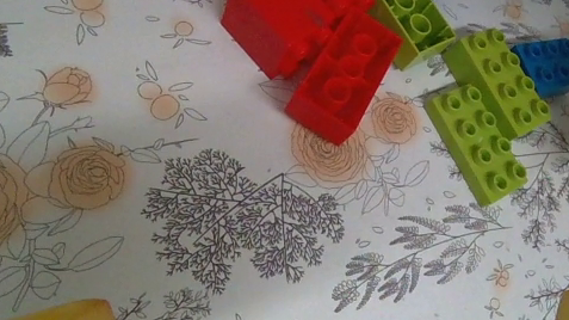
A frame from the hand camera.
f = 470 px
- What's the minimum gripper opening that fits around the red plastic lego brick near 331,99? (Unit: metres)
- Something like 0.031 m.
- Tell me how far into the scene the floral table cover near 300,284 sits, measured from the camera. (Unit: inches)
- The camera is 7.8 in from the floral table cover near 300,284.
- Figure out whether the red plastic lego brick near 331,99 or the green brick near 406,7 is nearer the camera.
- That would be the red plastic lego brick.
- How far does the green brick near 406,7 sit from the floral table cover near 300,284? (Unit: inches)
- I'd say 6.2 in.
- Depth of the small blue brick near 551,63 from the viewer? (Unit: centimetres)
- Roughly 28.6 cm from the viewpoint.
